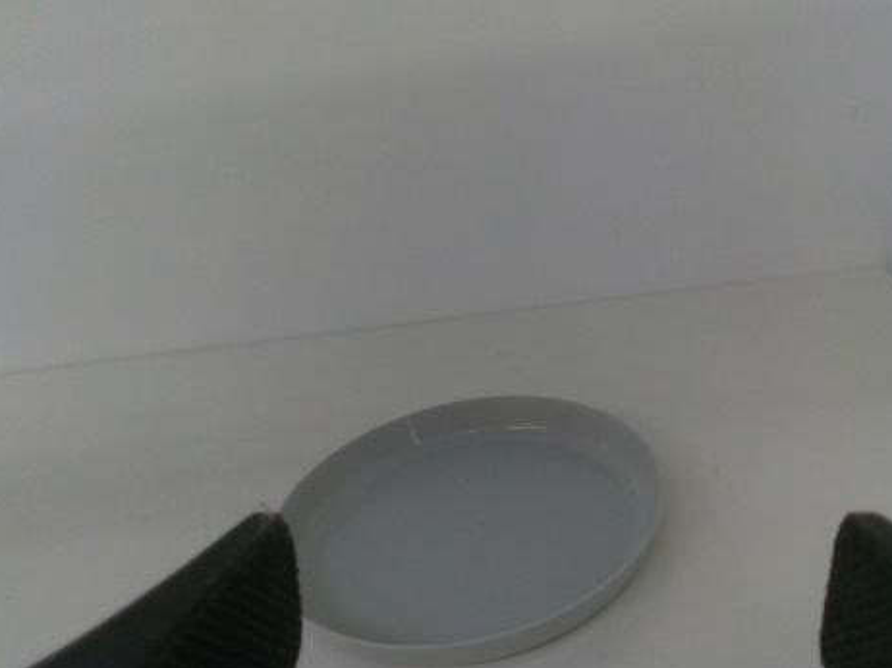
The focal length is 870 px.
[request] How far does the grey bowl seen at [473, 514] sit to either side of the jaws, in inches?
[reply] Left: 1.1 in
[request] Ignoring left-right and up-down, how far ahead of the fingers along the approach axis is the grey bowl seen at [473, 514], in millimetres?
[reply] 273 mm
